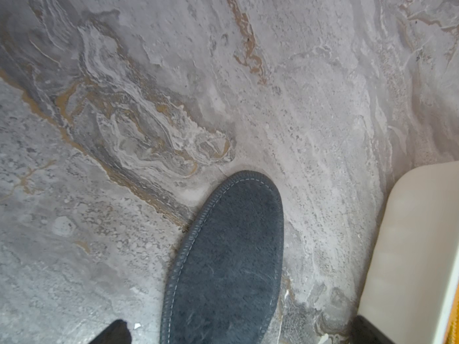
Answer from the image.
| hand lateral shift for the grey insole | Left 11 millimeters. |
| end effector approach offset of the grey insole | 53 millimeters. |
